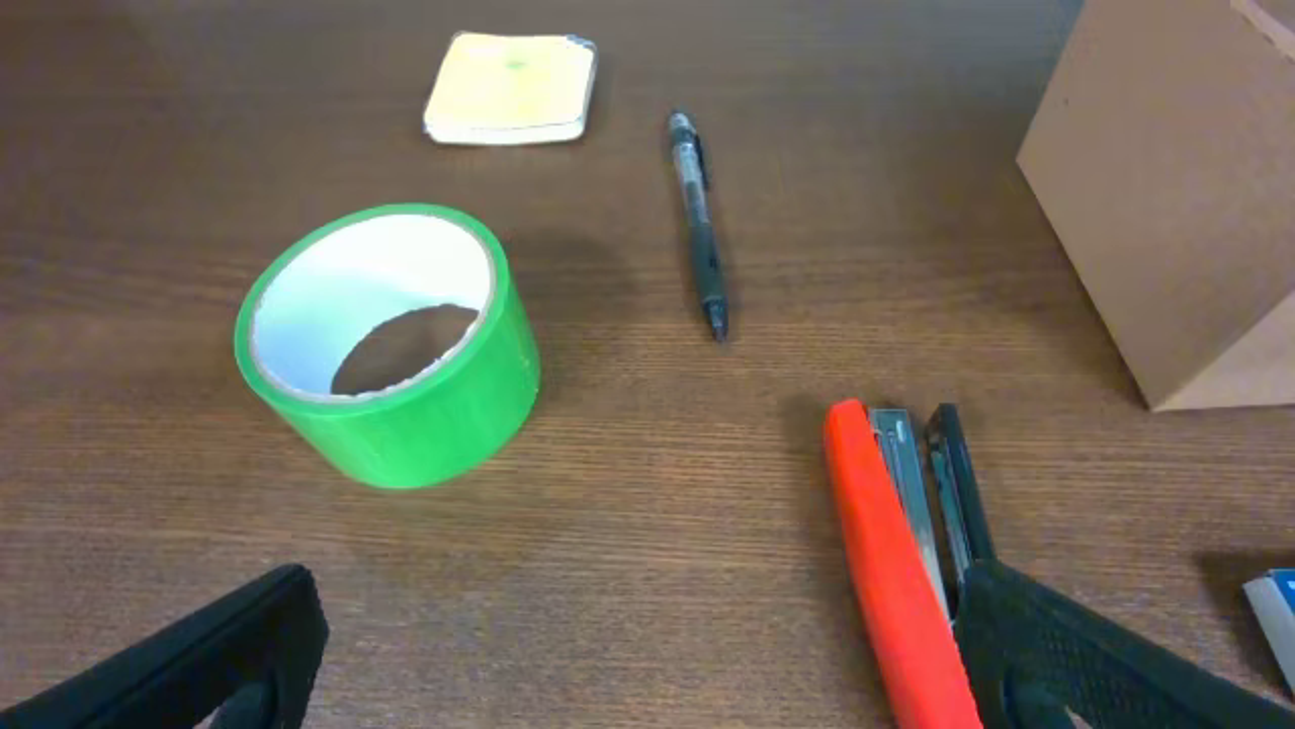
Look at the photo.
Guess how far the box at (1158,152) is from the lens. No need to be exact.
21 cm
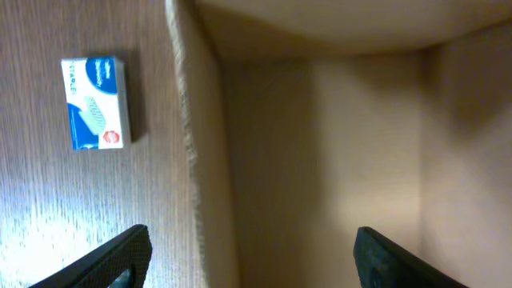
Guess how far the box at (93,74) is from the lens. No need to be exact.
15 cm
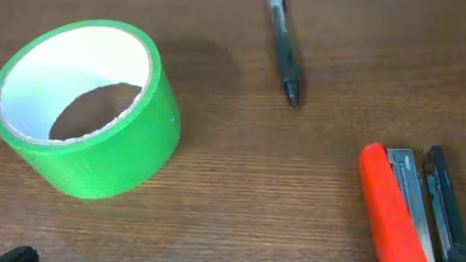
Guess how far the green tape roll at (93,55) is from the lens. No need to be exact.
25 cm
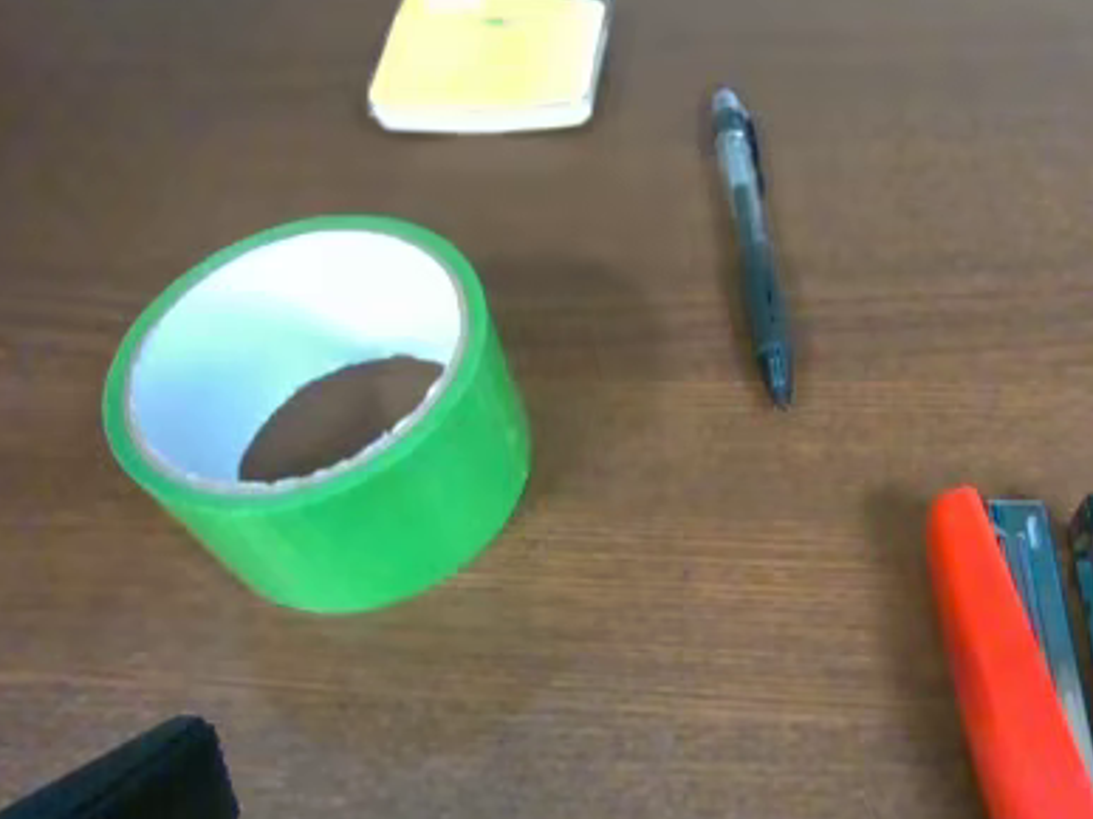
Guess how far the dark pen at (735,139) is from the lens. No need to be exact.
31 cm
